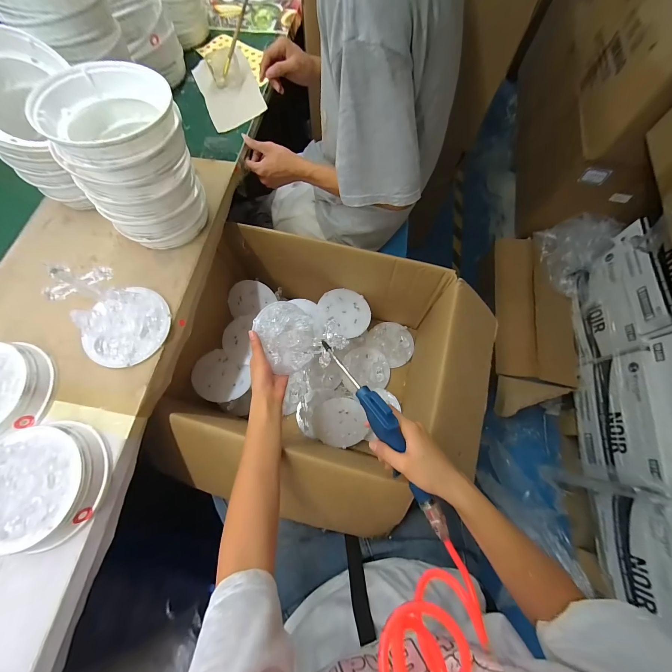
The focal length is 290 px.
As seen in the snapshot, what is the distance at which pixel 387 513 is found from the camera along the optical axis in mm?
480

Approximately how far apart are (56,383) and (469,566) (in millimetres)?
711

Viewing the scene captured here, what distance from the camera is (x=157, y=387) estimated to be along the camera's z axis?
0.439m

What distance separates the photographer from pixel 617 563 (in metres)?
0.812

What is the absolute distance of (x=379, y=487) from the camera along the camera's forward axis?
1.531ft

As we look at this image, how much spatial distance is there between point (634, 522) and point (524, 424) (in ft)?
1.288

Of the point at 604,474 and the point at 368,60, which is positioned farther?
the point at 604,474

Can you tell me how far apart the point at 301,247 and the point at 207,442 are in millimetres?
433

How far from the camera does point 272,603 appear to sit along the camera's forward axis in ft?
0.920

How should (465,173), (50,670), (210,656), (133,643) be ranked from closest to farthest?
1. (210,656)
2. (50,670)
3. (133,643)
4. (465,173)

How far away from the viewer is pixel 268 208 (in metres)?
0.735

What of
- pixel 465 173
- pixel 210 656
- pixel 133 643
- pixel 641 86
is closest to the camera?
pixel 210 656

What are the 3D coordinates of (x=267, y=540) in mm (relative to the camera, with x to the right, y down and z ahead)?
(-82, 244, 343)

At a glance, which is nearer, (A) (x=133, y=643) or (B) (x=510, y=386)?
(A) (x=133, y=643)

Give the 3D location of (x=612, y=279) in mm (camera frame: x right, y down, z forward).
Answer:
(937, -192, 977)

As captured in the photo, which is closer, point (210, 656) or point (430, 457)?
point (210, 656)

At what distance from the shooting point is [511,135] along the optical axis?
169.9 centimetres

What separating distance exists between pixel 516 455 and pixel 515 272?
71.0 centimetres

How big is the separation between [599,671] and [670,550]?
78.3 cm

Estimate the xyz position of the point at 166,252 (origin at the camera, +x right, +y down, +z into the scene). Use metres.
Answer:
(-0.296, -0.145, 0.504)

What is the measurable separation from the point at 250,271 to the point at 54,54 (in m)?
0.456

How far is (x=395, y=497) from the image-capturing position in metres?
0.465

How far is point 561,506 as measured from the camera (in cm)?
102.3
